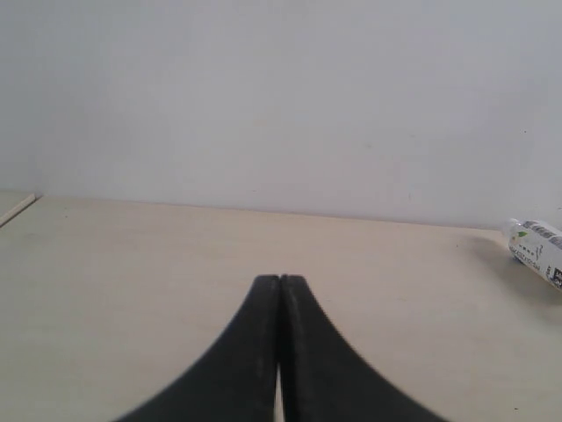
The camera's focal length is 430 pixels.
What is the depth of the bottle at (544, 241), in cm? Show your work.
True size ~ 5.9 cm
Edges: (527, 265), (554, 228)
Size in pixels = sqrt((554 - 527)**2 + (265 - 228)**2) = 46 px
Depth = focal length * true size / size in pixels = 430 * 5.9 / 46 = 55.2 cm
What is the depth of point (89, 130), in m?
0.668
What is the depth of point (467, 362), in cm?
43.3
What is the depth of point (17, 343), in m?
0.416
